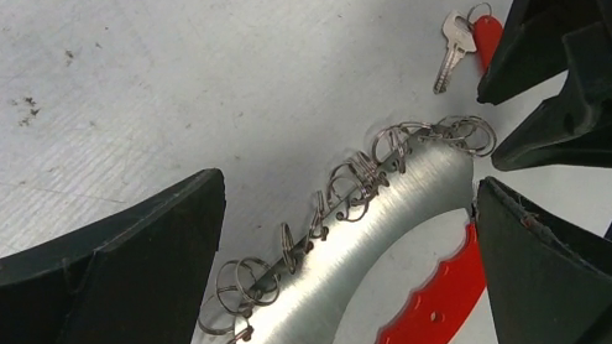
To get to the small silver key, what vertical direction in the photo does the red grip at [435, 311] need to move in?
up
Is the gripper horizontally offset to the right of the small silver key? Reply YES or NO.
NO.
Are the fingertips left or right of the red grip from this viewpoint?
left
